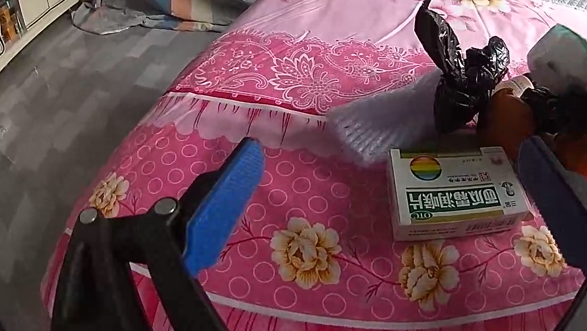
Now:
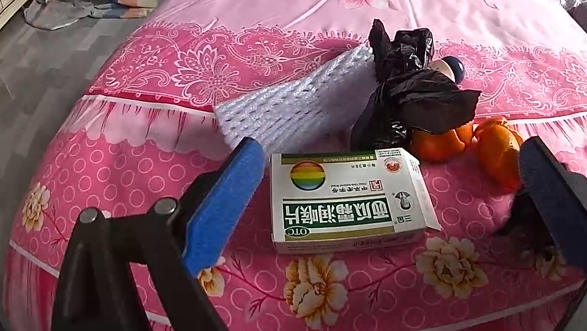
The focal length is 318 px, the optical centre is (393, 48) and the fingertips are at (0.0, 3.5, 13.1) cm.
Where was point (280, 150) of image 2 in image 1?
[395, 146]
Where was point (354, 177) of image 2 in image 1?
[465, 169]
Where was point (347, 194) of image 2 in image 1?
[461, 183]
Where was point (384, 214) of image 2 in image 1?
[494, 199]
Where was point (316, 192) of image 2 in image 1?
[435, 181]
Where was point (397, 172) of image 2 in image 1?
[500, 165]
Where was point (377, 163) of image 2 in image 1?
[483, 158]
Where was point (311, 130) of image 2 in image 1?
[419, 131]
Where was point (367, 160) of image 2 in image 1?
[474, 155]
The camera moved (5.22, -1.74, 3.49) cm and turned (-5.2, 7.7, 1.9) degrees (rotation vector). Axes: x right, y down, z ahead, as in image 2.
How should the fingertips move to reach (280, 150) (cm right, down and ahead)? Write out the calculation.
In image 1: (395, 146)
Lens distortion: too large to triangulate
Depth ≈ 20.4 cm
Right of the camera ≈ -7.9 cm
Down from the camera ≈ 7.1 cm
From the fingertips = (right, down, depth) - fingertips = (-7.9, 7.1, 20.4) - (0.0, 3.5, 13.1) = (-7.9, 3.6, 7.3) cm
If I closed now, would that point be between the fingertips? no
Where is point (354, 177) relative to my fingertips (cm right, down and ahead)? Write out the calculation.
In image 1: (465, 169)
Lens distortion: too large to triangulate
Depth ≈ 19.8 cm
Right of the camera ≈ -2.6 cm
Down from the camera ≈ 8.5 cm
From the fingertips = (right, down, depth) - fingertips = (-2.6, 8.5, 19.8) - (0.0, 3.5, 13.1) = (-2.6, 5.0, 6.7) cm
If I closed now, would that point be between the fingertips? no
